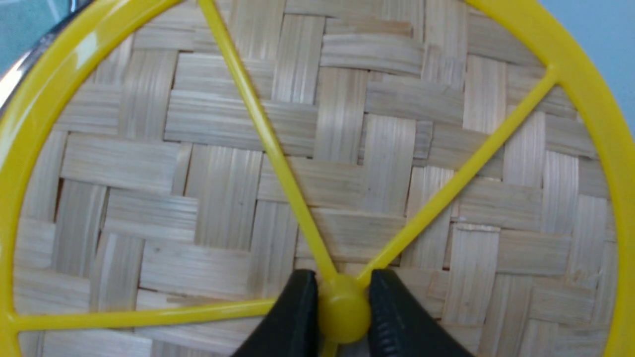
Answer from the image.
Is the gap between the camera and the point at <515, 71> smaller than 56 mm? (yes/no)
No
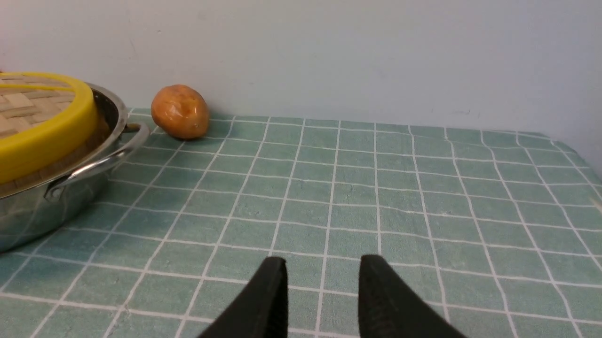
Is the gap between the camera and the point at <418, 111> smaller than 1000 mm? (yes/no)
Yes
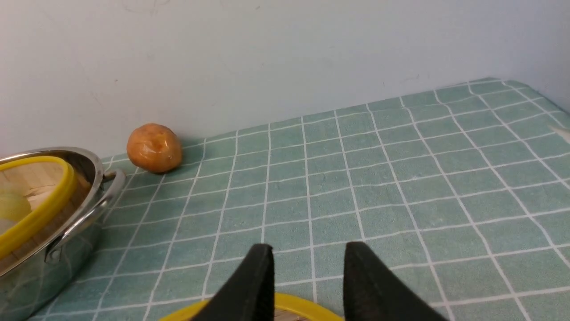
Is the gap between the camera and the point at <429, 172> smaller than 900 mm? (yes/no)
Yes
